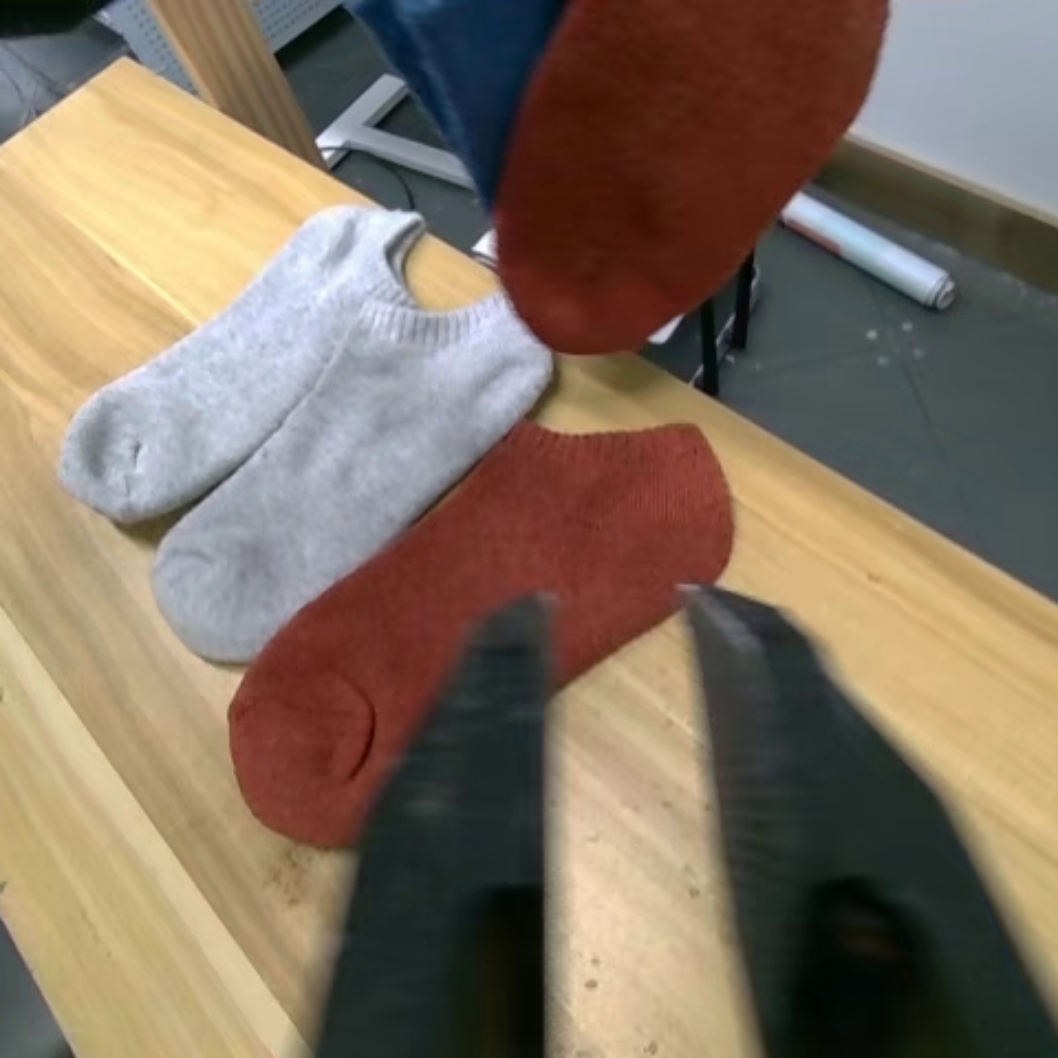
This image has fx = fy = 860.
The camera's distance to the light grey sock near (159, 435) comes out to 353 millimetres.
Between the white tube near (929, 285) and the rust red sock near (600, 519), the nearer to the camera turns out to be the rust red sock.
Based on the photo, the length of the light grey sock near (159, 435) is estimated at 191 millimetres.
